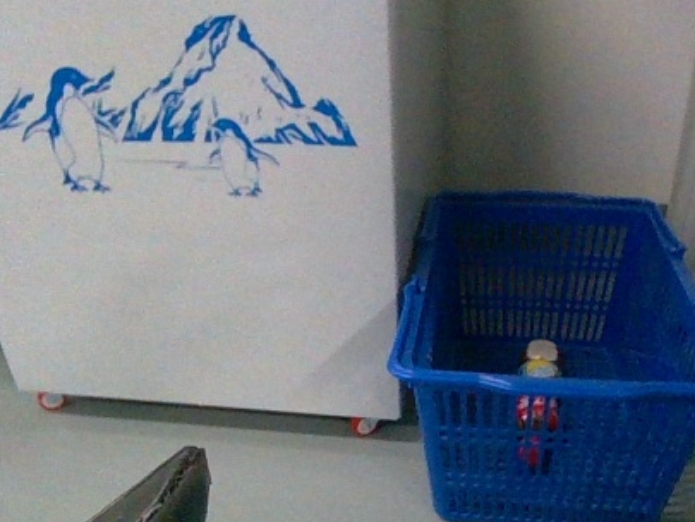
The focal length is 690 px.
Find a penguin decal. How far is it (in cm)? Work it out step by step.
Pixel: (72, 124)
Opposite edges: (63, 185), (75, 69)
Apparent size = √((75 - 63)² + (185 - 69)²) = 117 px
Real size ≈ 12.8 cm
Distance from the camera = focal length × real size / apparent size = 690 × 12.8 / 117 = 75.5 cm
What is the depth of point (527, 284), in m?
1.060
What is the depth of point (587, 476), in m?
0.752
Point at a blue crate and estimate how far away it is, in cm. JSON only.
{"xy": [575, 270], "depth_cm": 104.2}
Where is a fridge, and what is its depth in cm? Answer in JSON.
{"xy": [175, 98], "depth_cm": 68.6}
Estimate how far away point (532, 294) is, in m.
1.066
